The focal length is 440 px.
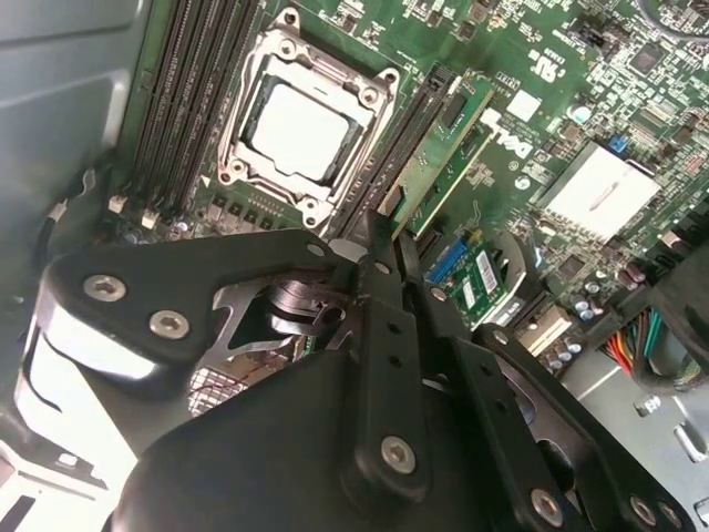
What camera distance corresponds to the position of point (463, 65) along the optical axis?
0.708 ft

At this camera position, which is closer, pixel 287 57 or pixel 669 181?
pixel 287 57

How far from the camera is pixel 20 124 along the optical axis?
17.1 centimetres

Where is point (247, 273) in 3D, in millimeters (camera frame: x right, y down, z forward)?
(-23, 2, 97)

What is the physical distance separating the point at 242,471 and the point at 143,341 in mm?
26

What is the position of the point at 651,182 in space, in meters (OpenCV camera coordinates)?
(0.158, -0.042, 0.229)

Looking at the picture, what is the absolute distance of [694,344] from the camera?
21.1 centimetres

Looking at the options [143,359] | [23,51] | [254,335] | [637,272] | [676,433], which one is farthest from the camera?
[637,272]

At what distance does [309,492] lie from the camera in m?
0.06

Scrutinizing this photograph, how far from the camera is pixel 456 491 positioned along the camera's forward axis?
71 millimetres

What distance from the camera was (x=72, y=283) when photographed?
2.83 inches

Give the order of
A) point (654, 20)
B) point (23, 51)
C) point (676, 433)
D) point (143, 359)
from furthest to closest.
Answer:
point (676, 433) → point (654, 20) → point (23, 51) → point (143, 359)

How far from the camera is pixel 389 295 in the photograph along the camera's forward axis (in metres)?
0.12

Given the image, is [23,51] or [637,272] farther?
[637,272]

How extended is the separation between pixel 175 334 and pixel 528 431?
0.221ft

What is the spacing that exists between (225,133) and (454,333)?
0.18m

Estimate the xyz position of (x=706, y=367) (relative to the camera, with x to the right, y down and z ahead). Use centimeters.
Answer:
(16.6, 4.9, 20.4)

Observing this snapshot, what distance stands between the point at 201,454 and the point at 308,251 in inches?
2.56

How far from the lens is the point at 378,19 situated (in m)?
0.21

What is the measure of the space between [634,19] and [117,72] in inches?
9.84

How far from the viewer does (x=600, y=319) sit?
27.8 centimetres

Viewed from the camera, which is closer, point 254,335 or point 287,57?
point 254,335

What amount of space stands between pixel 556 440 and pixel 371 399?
0.181 feet
